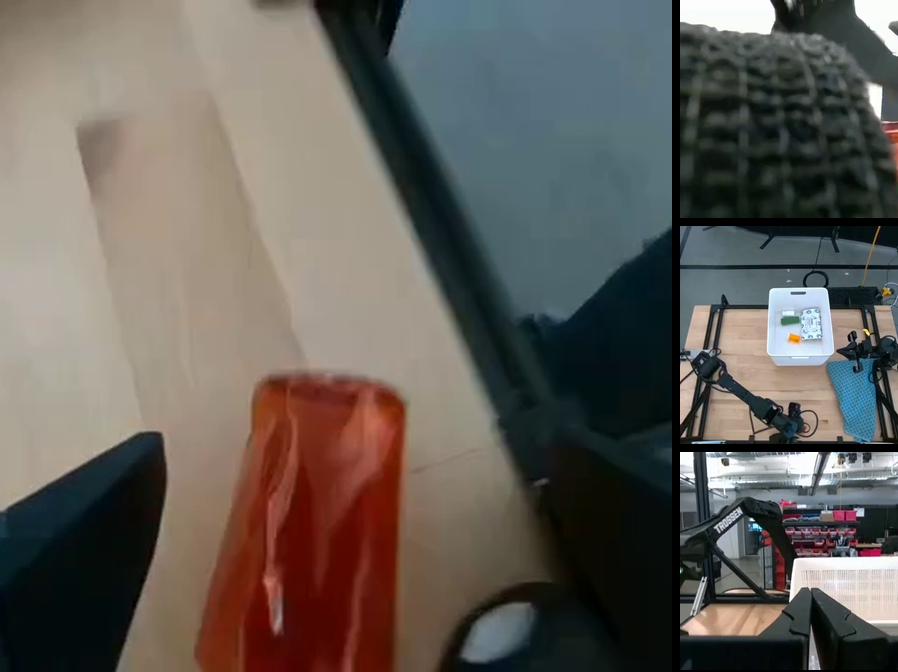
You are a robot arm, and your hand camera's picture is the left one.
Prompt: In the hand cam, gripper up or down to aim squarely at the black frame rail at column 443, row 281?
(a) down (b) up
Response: b

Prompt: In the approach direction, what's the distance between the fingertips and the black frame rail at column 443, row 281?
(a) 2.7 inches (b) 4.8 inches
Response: a

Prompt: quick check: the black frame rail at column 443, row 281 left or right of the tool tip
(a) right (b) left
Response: a

